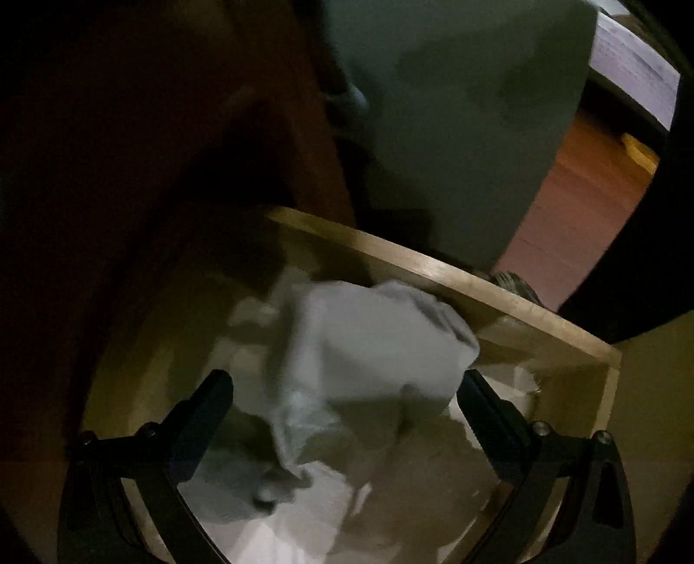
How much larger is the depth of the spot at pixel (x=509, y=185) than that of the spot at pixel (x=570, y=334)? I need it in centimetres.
10 cm
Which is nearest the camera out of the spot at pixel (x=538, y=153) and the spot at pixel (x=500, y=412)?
the spot at pixel (x=500, y=412)
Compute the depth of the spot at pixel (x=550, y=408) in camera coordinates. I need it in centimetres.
12 cm
